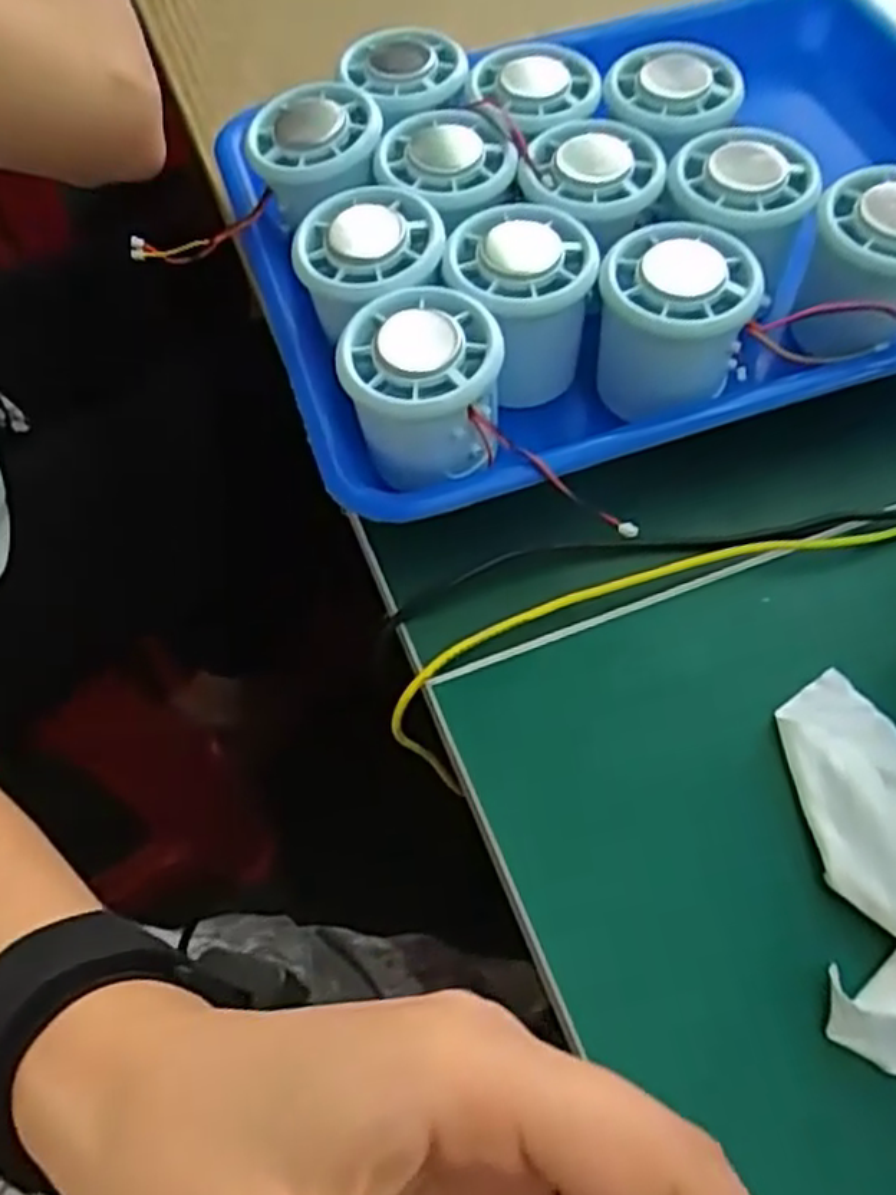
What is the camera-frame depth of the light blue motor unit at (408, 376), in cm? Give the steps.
Edges: (418, 286), (418, 489)
True span across the view ≈ 7.2 cm
Apparent span = 489 - 286 = 203 px
Focal length ≈ 940 px
Distance from the camera = focal length · true span / apparent span = 940 · 7.2 / 203 = 33.3 cm
